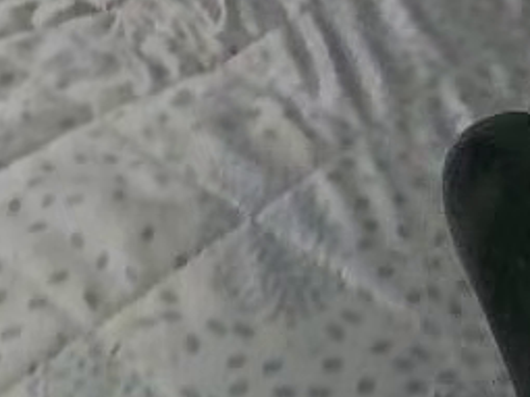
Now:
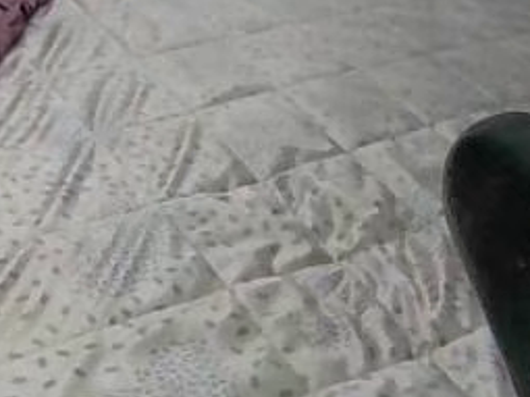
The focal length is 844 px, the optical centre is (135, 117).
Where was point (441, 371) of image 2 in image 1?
[237, 75]
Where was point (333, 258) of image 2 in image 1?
[101, 8]
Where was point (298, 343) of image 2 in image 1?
[73, 79]
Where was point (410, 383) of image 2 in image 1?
[206, 89]
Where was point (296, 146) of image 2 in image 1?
out of view
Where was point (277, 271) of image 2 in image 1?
[38, 25]
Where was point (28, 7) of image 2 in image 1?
out of view
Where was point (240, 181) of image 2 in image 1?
out of view
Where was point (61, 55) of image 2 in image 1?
out of view
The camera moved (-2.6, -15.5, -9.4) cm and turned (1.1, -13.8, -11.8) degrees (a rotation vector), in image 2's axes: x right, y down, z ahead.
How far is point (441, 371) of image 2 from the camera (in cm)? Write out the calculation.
Match in image 1: (237, 75)
Lens distortion: small
Corrected for the turn = (237, 75) rotated by (-1.1, 13.8, 11.8) degrees = (457, 134)
Disparity in y = 134 - 371 = -237 px
Pixels from centre = 134 - 117 = 17 px
Depth = (focal length * move down - pixels from centre * move ahead) / disparity = (844 * (-15.5) - 17 * (-9.4)) / (-237) = (-13082 - (-159.8)) / (-237) = -12922.2 / (-237) = 54.5 cm
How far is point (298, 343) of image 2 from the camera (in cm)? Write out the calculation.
Match in image 1: (73, 79)
Lens distortion: small
Corrected for the turn = (73, 79) rotated by (-1.1, 13.8, 11.8) degrees = (284, 104)
Disparity in y = 104 - 343 = -239 px
Pixels from centre = 104 - 117 = -13 px
Depth = (focal length * move down - pixels from centre * move ahead) / disparity = (844 * (-15.5) - (-13) * (-9.4)) / (-239) = (-13082 - 122.2) / (-239) = -13204.2 / (-239) = 55.2 cm
